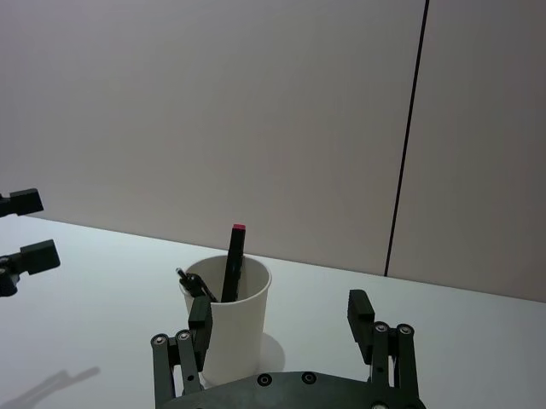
Tell me how far into the scene the spot at (452,118) sits, measured from the camera. I need it in mm. No need to be exact. roughly 432 mm
Any cup in view? yes
